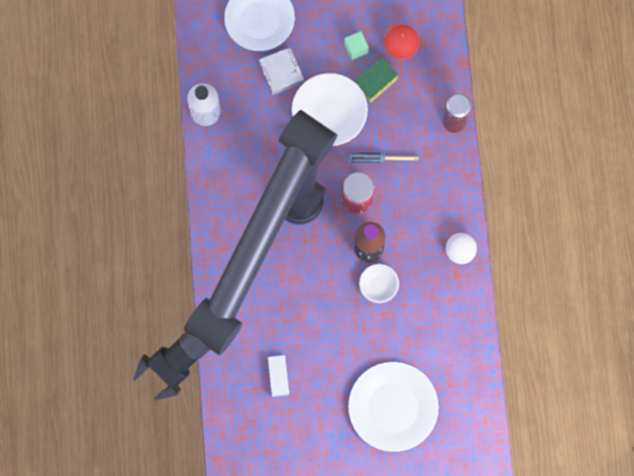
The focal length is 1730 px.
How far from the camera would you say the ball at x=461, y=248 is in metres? 3.73
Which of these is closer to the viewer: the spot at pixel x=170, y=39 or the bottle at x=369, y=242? bottle at x=369, y=242
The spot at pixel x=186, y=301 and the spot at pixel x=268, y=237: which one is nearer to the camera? spot at pixel x=268, y=237
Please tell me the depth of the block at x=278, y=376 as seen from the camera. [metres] 3.71
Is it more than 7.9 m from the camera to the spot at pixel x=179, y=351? No
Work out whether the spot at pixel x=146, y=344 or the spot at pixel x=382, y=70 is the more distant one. spot at pixel x=146, y=344
